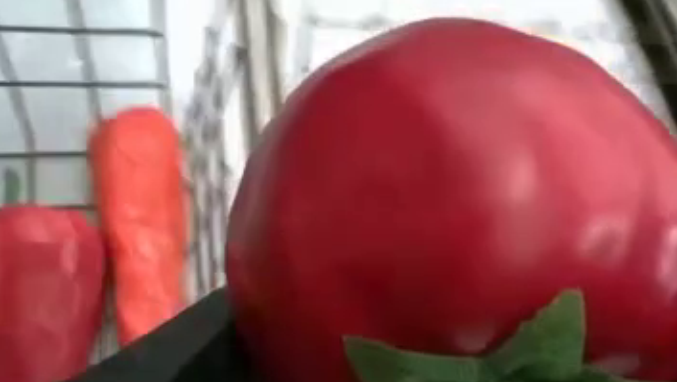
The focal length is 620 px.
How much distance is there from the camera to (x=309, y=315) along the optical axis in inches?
3.07

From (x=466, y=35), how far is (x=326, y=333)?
43mm

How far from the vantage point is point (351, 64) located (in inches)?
3.26

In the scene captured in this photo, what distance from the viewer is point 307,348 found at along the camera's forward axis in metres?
0.079

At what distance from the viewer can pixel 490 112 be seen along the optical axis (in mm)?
73

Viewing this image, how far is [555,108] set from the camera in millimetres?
74

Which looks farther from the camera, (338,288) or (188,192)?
(188,192)

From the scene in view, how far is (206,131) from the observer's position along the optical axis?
322 mm

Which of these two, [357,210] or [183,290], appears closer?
[357,210]

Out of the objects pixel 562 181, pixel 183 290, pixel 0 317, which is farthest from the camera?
pixel 183 290

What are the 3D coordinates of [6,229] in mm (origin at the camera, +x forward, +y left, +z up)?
(220, 111, -13)

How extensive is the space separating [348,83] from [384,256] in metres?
0.023

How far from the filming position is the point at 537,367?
7.1 cm

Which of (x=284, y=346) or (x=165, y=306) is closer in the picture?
(x=284, y=346)

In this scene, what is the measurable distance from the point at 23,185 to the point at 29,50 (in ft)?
0.248

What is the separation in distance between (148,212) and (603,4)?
0.344 meters

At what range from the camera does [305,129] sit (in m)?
0.082

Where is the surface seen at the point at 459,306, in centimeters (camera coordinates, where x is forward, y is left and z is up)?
(7.0, -1.4, -1.3)

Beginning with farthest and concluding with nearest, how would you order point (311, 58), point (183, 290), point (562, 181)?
point (311, 58) → point (183, 290) → point (562, 181)

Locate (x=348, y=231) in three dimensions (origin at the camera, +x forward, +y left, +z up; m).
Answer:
(0.075, -0.001, -0.005)

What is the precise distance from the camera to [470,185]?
70mm

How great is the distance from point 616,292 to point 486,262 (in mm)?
16

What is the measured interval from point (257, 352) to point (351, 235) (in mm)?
23
